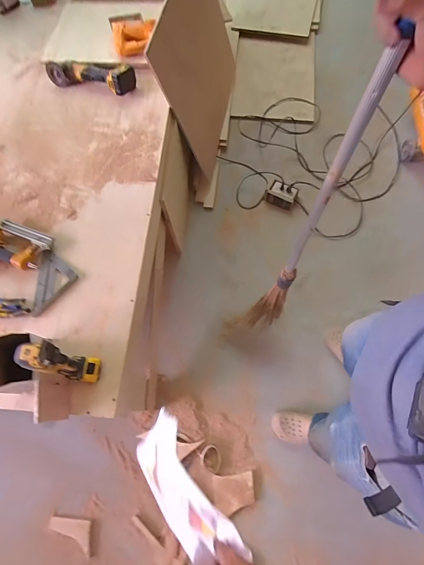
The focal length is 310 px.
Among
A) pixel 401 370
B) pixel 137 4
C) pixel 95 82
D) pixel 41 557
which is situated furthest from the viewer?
pixel 137 4

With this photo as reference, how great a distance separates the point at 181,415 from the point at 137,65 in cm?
149.0

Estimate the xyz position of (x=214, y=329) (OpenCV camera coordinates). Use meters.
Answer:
(0.013, 0.213, 1.404)

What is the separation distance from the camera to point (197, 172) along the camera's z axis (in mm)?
1605

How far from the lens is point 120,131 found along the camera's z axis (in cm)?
121.2

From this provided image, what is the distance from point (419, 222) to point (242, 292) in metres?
0.966

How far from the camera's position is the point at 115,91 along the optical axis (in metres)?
1.241

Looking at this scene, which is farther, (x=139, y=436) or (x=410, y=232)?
(x=410, y=232)

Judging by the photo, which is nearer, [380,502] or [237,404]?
[380,502]

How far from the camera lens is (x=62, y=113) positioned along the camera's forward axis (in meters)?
1.256

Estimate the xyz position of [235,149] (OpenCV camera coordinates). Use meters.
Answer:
(0.134, -0.759, 1.772)

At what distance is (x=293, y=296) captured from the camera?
1.446 metres

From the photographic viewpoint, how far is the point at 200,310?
1494mm

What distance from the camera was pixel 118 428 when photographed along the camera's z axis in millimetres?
1244

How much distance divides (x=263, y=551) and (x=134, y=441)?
0.598m

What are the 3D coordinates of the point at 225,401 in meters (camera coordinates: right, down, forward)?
(0.059, 0.502, 1.312)

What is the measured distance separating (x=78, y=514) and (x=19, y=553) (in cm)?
19.7

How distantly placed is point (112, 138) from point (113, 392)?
94.8cm

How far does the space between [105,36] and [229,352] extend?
1531mm

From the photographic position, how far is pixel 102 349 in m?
0.876

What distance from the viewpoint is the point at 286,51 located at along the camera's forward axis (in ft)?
7.038

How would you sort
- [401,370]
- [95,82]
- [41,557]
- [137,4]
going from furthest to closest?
[137,4] > [95,82] > [41,557] > [401,370]
